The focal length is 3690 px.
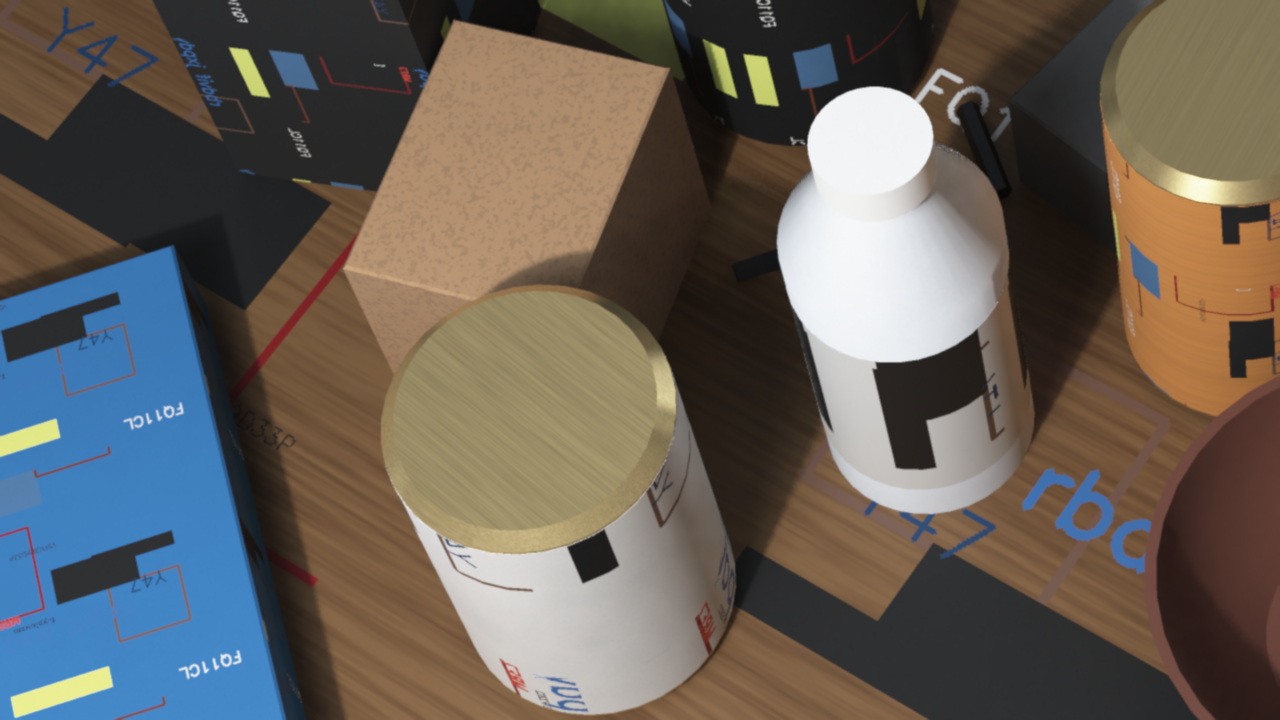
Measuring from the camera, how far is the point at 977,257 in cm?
90.5

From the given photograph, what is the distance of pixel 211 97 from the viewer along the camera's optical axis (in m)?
1.045

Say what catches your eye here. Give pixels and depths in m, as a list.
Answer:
- bottle [906,308]: 0.902 m
- box [530,186]: 0.975 m

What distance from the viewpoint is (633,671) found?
3.145ft

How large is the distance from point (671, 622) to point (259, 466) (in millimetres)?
149

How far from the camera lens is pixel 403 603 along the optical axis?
1008 millimetres

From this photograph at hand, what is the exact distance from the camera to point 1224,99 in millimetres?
898

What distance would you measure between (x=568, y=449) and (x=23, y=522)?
0.182 metres

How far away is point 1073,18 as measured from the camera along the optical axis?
106.1 centimetres

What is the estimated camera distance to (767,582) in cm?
99.3

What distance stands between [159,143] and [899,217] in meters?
0.292

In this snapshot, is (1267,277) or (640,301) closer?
(1267,277)

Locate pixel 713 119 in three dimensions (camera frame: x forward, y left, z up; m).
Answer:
(1.065, -0.021, 0.069)

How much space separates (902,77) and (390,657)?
21.8 centimetres

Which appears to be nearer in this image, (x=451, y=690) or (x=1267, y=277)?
(x=1267, y=277)

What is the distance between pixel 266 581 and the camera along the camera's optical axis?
100.4cm

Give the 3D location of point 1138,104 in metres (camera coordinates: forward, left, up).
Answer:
(0.902, -0.122, 0.062)

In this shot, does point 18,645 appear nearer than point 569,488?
No
